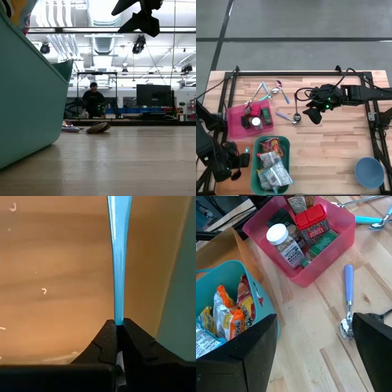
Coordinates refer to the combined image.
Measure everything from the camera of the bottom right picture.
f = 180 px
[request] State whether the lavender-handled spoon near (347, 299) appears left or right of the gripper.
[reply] Relative to the end effector, the lavender-handled spoon near (347, 299) falls on the right.
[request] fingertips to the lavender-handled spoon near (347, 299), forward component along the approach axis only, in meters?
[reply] Only counting the approach direction, the lavender-handled spoon near (347, 299) is forward of the fingertip plane by 0.229 m.
